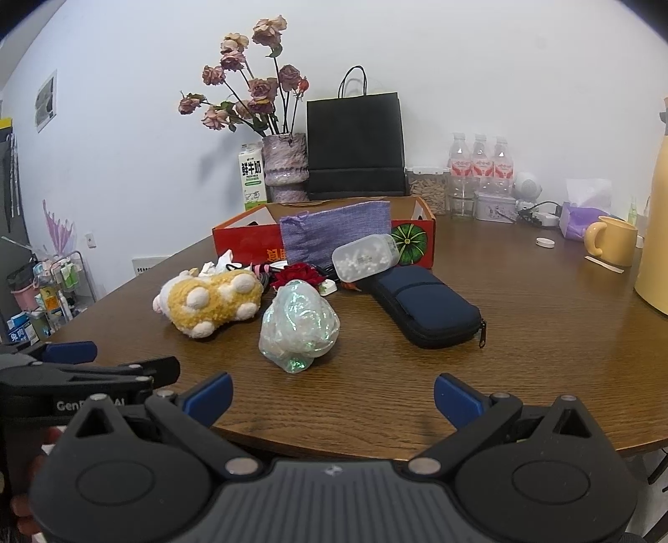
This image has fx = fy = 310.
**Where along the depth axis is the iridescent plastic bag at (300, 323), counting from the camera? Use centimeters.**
23 cm.

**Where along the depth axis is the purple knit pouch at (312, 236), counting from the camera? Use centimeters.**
38 cm.

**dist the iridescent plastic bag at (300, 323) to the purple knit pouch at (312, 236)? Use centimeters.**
18 cm.

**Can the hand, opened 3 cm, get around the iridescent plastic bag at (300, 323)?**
Nope.

